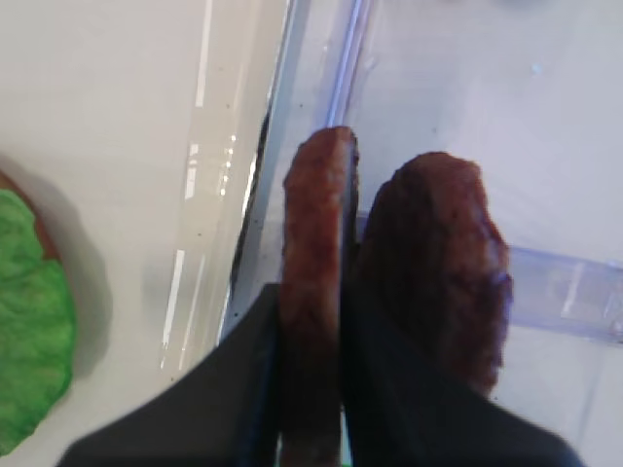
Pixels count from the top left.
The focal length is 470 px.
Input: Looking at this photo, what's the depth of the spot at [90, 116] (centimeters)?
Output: 16.9
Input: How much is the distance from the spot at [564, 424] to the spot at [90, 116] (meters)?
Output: 0.245
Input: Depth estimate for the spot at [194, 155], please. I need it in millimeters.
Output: 178
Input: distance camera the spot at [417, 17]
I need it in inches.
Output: 7.2
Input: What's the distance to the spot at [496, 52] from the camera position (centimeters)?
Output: 18.9
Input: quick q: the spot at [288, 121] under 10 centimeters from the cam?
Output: no
